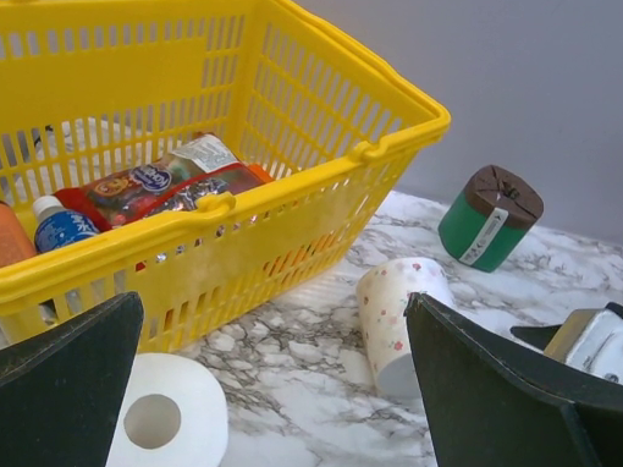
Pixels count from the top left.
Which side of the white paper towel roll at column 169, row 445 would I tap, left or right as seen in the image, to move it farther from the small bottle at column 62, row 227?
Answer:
left
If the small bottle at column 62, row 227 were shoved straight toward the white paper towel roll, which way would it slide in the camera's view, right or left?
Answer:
right
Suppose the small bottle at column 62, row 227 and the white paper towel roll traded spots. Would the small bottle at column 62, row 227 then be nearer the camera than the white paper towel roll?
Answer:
yes
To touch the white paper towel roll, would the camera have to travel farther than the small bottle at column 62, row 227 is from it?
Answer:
no
